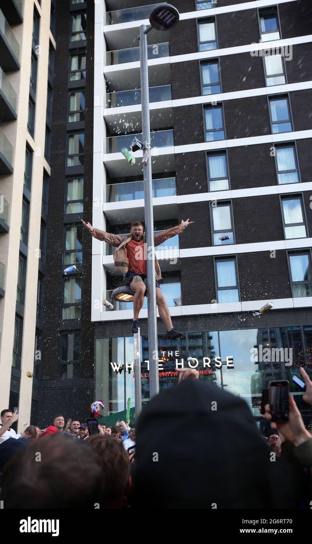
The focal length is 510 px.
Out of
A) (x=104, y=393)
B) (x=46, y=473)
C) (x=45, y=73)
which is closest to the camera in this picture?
(x=46, y=473)

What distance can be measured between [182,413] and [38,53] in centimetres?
3209

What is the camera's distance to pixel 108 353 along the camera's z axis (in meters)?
25.3

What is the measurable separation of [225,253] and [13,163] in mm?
11330

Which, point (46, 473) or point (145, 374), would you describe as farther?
point (145, 374)

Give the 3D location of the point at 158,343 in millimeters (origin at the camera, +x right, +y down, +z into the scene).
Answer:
(140, 3385, 24531)

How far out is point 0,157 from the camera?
77.0ft

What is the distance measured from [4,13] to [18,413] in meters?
20.1

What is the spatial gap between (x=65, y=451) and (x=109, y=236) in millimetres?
6996

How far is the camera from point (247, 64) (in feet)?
91.9

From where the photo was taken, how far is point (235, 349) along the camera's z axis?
78.4 feet

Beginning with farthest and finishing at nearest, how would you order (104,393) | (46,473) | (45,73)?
1. (45,73)
2. (104,393)
3. (46,473)

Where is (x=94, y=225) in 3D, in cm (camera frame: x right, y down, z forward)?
(-325, -245, 2698)

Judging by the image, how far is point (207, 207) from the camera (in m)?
26.3

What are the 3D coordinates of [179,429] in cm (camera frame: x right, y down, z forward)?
(8, 56, 182)

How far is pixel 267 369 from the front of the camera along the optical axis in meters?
23.5

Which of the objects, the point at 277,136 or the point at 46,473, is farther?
the point at 277,136

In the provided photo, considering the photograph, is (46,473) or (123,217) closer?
(46,473)

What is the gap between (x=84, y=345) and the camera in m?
28.1

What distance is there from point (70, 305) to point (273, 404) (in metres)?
27.1

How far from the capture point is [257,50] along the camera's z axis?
2806cm

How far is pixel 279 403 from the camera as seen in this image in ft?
7.95

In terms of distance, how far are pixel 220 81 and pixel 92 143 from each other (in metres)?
8.59
